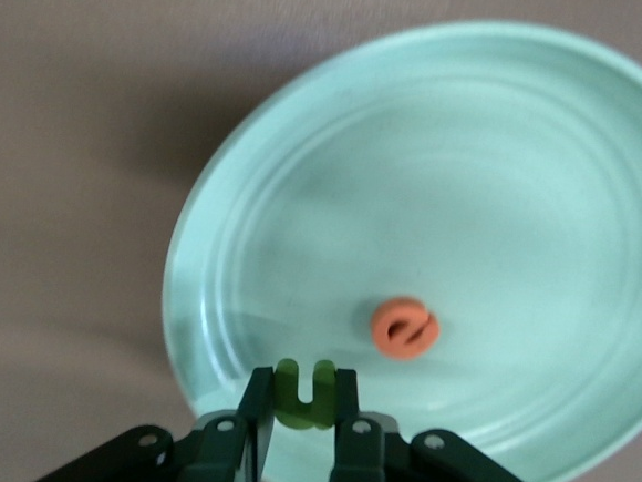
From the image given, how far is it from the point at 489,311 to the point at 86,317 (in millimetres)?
167

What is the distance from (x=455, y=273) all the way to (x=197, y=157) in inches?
4.23

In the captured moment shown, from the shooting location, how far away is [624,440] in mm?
173

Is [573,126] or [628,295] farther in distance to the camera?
[628,295]

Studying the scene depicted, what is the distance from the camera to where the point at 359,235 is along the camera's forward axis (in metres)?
0.16

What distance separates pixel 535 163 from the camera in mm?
152

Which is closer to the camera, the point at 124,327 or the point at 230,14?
the point at 230,14

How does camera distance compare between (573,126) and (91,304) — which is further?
(91,304)

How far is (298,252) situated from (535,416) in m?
0.13

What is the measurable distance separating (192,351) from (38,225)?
0.249 feet

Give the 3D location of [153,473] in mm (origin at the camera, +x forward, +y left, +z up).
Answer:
(105, 41, -57)

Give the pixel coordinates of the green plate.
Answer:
[510, 150]

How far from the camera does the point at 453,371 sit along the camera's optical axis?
186 millimetres

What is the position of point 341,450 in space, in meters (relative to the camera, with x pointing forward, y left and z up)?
(0.108, -0.005, -0.053)

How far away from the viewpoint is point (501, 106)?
0.14m

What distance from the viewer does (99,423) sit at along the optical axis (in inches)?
7.94

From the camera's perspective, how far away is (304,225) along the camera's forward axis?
0.16 meters

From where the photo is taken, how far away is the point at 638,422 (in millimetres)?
170
